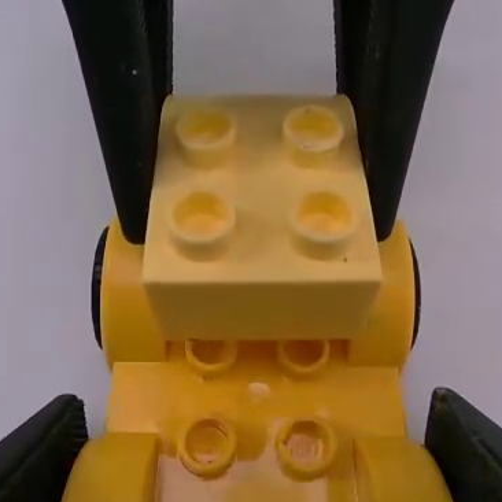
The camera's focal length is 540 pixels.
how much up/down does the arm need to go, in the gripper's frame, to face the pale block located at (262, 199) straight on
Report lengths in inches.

Nudge it 1.7 inches up.

